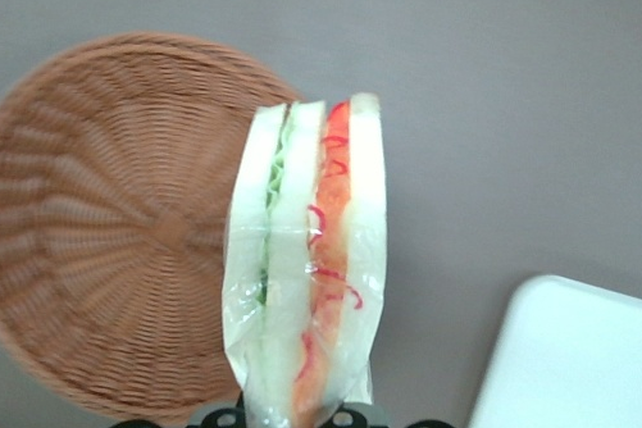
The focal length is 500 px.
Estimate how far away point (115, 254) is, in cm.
40.8
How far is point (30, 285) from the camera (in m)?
0.40
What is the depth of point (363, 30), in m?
0.40
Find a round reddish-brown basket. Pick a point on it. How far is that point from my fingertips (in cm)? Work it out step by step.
Where the fingertips would meet: pixel (299, 379), depth ~ 16.3 cm
Round reddish-brown basket: pixel (100, 169), depth ~ 40.0 cm
Ahead = object depth - fingertip depth = 40.0 - 16.3 = 23.7 cm
Right of the fingertips ~ -17.8 cm
Down from the fingertips ~ -9.4 cm
Distance = sqrt(ahead**2 + right**2 + down**2) = sqrt(23.7**2 + (-17.8)**2 + (-9.4)**2) = 31.1 cm
